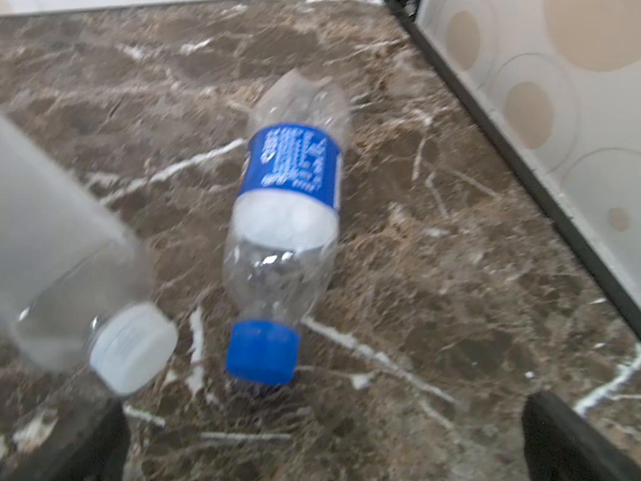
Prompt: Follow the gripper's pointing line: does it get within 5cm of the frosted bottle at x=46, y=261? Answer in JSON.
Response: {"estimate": false}

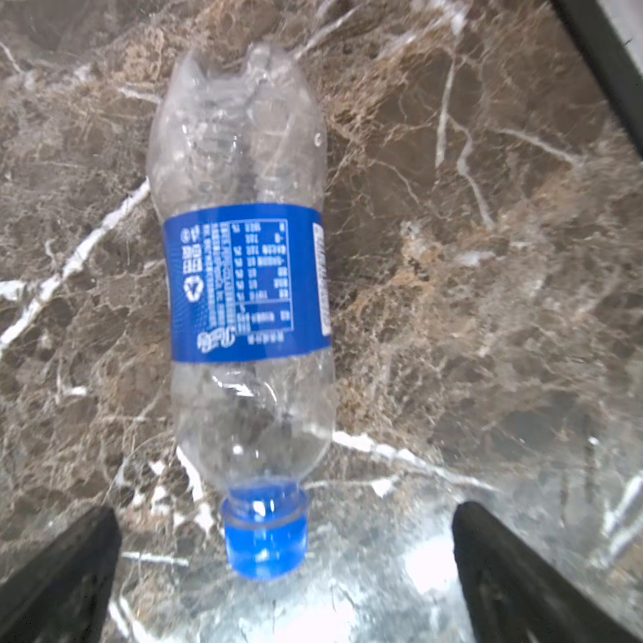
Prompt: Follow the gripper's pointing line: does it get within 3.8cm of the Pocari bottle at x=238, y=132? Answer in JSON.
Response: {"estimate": false}

